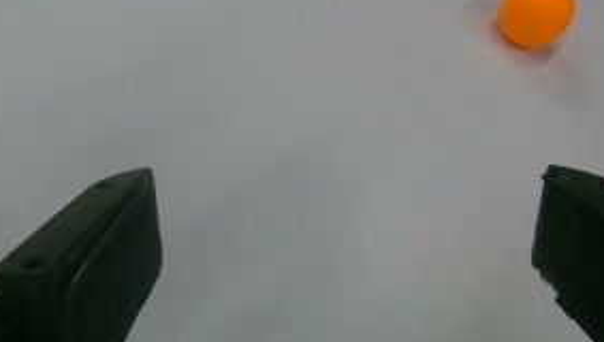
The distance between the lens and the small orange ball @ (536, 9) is 25.0 cm.
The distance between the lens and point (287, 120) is 22.2 cm.
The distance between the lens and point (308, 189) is 20.6 cm.
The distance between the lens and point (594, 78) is 27.3 cm.
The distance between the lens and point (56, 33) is 22.6 cm.
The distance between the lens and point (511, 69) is 26.5 cm.
